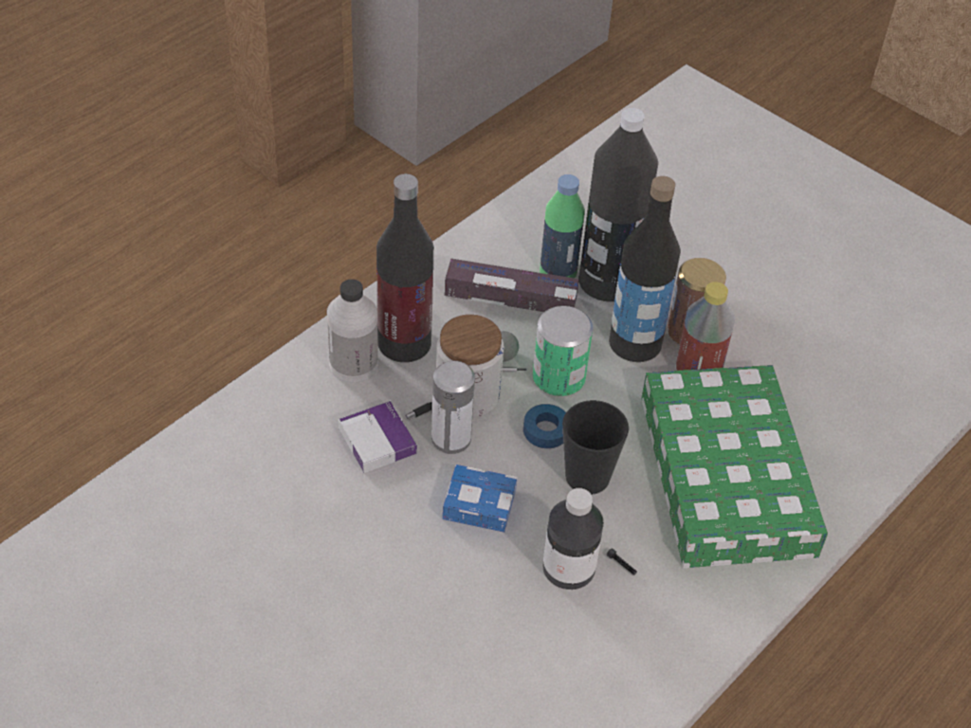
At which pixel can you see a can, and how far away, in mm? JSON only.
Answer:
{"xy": [562, 351], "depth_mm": 1991}

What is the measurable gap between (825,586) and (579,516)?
1212 millimetres

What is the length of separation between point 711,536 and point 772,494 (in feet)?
0.352

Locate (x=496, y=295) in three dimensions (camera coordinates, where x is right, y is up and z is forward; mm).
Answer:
(16, 99, 2161)

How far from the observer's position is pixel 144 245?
3.360 meters

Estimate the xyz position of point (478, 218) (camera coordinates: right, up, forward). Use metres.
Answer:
(-0.011, 0.222, 2.295)

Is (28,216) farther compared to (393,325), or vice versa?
(28,216)

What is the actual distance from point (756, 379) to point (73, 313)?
1724 millimetres

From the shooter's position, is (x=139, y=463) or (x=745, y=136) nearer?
(x=139, y=463)

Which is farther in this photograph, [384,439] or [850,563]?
[850,563]

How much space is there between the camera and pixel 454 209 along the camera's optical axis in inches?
137.16

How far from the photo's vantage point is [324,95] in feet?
11.302

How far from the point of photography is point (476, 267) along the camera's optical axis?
7.121 ft

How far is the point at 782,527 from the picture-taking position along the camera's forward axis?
1.868 metres

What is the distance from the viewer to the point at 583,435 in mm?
1961

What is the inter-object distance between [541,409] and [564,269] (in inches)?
10.27

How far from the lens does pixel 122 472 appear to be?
1946mm

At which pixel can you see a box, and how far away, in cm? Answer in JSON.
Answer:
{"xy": [480, 498], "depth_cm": 191.0}

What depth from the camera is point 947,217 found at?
2.345 meters
